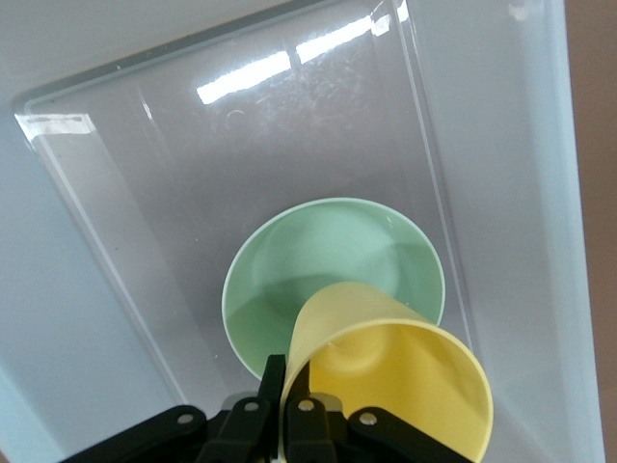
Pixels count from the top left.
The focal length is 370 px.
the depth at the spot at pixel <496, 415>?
28 cm
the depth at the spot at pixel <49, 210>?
21 cm
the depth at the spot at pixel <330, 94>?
21 cm
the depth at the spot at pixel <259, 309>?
24 cm
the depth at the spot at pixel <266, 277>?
24 cm
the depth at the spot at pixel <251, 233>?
23 cm
